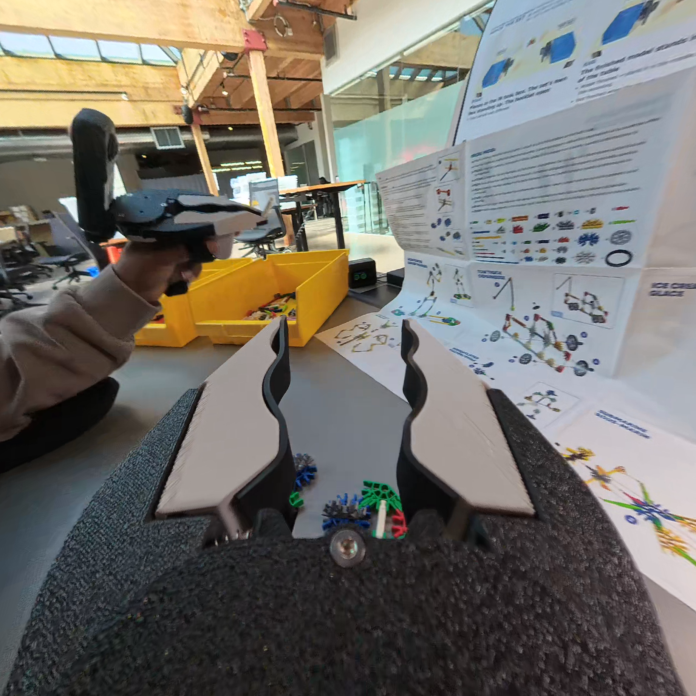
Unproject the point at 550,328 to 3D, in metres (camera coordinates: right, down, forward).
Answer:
(0.243, -0.023, 0.367)

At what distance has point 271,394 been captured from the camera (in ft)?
0.299

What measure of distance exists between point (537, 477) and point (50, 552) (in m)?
0.354

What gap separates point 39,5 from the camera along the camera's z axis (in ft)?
10.843

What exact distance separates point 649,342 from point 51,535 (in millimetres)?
557

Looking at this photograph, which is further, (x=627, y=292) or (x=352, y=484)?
(x=627, y=292)

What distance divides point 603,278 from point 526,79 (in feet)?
0.854

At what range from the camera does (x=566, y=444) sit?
27.0cm

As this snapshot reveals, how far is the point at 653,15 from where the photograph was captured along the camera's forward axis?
28.2 centimetres

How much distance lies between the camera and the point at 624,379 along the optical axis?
1.002ft

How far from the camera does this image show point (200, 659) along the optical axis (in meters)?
0.040

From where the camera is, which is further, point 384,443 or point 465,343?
point 465,343

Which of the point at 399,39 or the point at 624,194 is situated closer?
the point at 624,194

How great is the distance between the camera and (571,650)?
40 mm

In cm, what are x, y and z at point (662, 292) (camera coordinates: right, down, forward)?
(28.0, -4.9, 27.2)

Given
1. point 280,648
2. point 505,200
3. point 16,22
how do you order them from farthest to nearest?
point 16,22 → point 505,200 → point 280,648

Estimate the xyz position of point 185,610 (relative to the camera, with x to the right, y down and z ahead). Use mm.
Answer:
(-24, 39, 44)

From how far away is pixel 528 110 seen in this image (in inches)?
14.36

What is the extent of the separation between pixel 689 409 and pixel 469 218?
0.961 feet

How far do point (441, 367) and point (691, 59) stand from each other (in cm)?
39.2

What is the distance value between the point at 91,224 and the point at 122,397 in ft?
0.787

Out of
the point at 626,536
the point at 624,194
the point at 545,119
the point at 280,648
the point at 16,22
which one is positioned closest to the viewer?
the point at 280,648

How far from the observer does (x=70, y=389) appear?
0.368 metres
